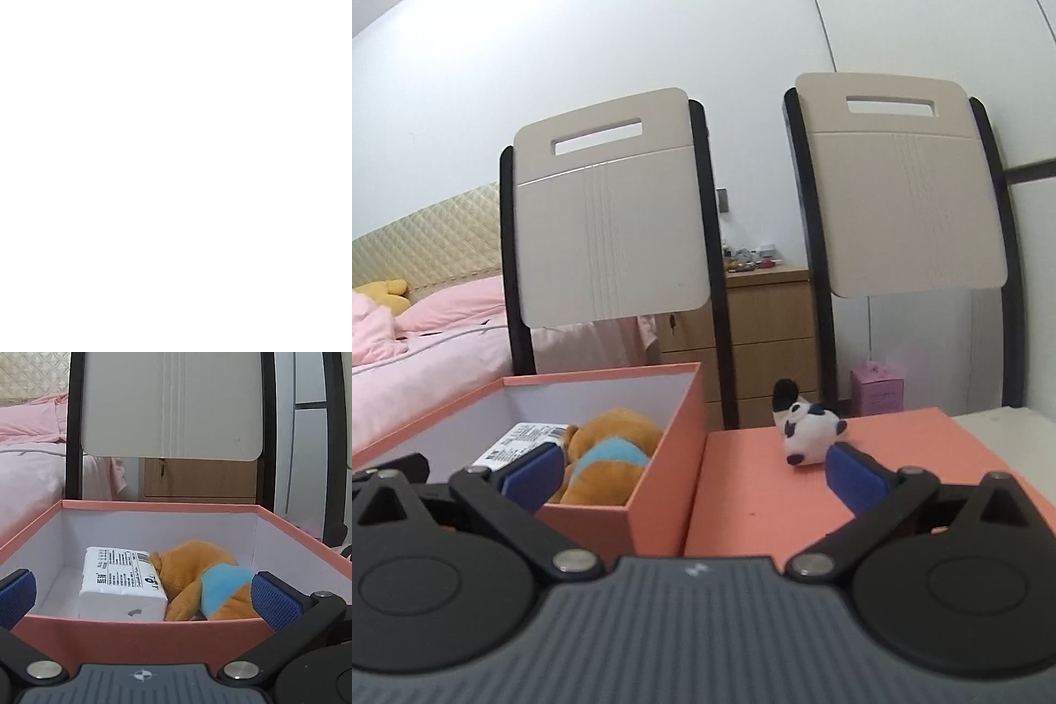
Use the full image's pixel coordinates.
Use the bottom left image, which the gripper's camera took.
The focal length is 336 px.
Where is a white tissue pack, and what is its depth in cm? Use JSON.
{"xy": [121, 583], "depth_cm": 33.5}
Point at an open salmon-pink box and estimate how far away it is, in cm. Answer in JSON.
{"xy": [128, 634], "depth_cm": 16.0}
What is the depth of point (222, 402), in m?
0.52
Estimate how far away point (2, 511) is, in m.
0.33
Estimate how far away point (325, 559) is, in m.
0.27
